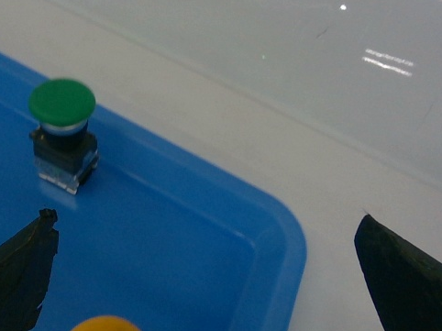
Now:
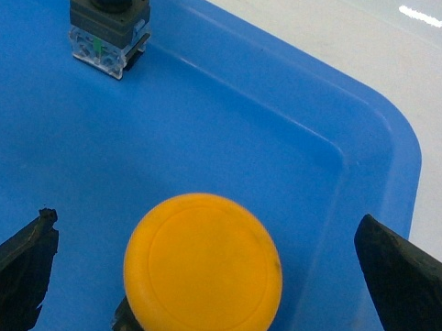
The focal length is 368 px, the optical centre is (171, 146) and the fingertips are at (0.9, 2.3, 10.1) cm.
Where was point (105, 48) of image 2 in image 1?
[62, 173]
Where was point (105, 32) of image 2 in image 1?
[61, 164]
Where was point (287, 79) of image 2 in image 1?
[207, 189]
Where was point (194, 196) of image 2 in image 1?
[101, 320]
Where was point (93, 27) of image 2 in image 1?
[52, 159]
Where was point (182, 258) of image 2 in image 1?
out of view
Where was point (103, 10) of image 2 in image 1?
[57, 149]
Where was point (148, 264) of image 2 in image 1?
out of view
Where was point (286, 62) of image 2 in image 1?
[205, 178]
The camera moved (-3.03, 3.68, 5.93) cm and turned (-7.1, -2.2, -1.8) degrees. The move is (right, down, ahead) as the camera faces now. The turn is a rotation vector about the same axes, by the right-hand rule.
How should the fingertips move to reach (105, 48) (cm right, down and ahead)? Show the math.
Match in image 1: (62, 173)
Lens distortion: small
With the camera's turn undone = (62, 173) rotated by (7.1, 2.2, 1.8) degrees = (77, 124)
Parallax in y = 124 - 48 = 76 px
Pixels from centre = 124 - 146 = -22 px
Depth = (focal length * move down - pixels from centre * move ahead) / parallax = (368 * 3.68 - (-22) * 5.93) / 76 = (1354.24 - (-130.46)) / 76 = 1484.7 / 76 = 19.5 cm
Right of the camera = (x - centre x) * depth / focal length = (105 - 171) * 19.5 / 368 = -3.5 cm
Down from the camera = (y - centre y) * depth / focal length = (48 - 146) * 19.5 / 368 = -5.2 cm
From the fingertips = (right, down, depth) - fingertips = (-3.5, -5.2, 19.5) - (0.9, 2.3, 10.1) = (-4.4, -7.5, 9.4) cm
Between the fingers? no
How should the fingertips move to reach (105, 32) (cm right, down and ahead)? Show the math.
Match in image 1: (61, 164)
Lens distortion: small
With the camera's turn undone = (61, 164) rotated by (7.1, 2.2, 1.8) degrees = (76, 115)
Parallax in y = 115 - 32 = 83 px
Pixels from centre = 115 - 146 = -31 px
Depth = (focal length * move down - pixels from centre * move ahead) / parallax = (368 * 3.68 - (-31) * 5.93) / 83 = (1354.24 - (-183.83)) / 83 = 1538.07 / 83 = 18.5 cm
Right of the camera = (x - centre x) * depth / focal length = (105 - 171) * 18.5 / 368 = -3.3 cm
Down from the camera = (y - centre y) * depth / focal length = (32 - 146) * 18.5 / 368 = -5.7 cm
From the fingertips = (right, down, depth) - fingertips = (-3.3, -5.7, 18.5) - (0.9, 2.3, 10.1) = (-4.2, -8.0, 8.4) cm
Between the fingers? no
